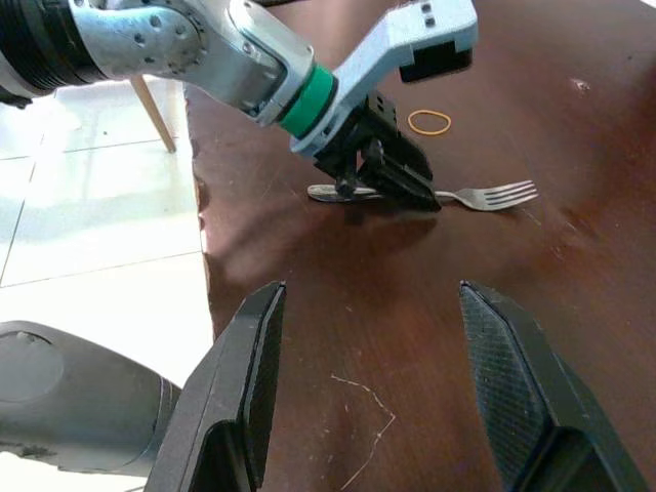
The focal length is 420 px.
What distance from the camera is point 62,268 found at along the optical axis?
43.75 inches

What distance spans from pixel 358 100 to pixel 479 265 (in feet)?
0.432

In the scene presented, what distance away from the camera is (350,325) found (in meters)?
0.252

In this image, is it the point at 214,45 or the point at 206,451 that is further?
the point at 214,45

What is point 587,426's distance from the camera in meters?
0.064

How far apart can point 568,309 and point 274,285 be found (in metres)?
0.222

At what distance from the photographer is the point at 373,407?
0.222 m

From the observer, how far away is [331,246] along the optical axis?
11.37 inches

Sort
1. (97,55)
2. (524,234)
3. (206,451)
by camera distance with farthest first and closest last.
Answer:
(524,234) > (97,55) > (206,451)

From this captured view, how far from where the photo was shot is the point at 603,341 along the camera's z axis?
24.1cm

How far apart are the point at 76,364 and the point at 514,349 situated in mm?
350

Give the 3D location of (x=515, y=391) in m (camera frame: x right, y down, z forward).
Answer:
(0.034, 0.027, 0.076)

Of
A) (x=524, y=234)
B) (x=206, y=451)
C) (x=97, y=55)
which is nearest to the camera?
(x=206, y=451)

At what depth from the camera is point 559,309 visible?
0.837 ft

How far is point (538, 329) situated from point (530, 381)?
14mm

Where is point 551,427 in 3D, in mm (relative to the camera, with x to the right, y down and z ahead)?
(35, 29, 65)

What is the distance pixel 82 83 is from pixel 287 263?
0.516ft

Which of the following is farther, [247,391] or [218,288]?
[218,288]

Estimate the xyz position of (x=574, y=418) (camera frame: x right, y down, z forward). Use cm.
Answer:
(3.8, 2.8, 6.5)

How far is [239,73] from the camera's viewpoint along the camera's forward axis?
0.234 metres

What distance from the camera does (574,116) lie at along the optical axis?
383mm

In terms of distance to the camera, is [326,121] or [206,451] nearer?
[206,451]

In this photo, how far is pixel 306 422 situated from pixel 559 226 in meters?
0.220
